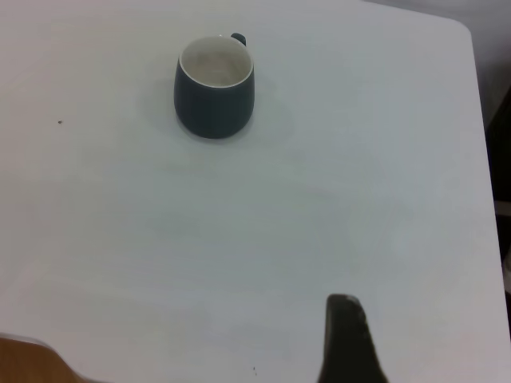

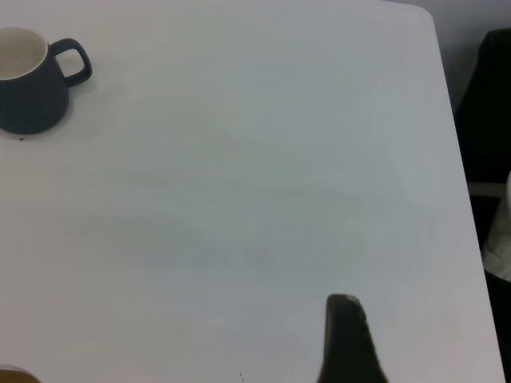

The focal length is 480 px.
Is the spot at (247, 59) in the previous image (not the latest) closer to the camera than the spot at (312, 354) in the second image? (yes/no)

No.

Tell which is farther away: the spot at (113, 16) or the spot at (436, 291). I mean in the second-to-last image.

The spot at (113, 16).

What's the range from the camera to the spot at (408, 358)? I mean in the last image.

45.5 centimetres.

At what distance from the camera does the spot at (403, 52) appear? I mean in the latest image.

66.3 centimetres.

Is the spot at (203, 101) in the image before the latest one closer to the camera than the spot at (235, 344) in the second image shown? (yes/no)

No.

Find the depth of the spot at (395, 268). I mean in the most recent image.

50.0 centimetres.

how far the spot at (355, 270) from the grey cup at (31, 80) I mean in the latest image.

37.4 centimetres.

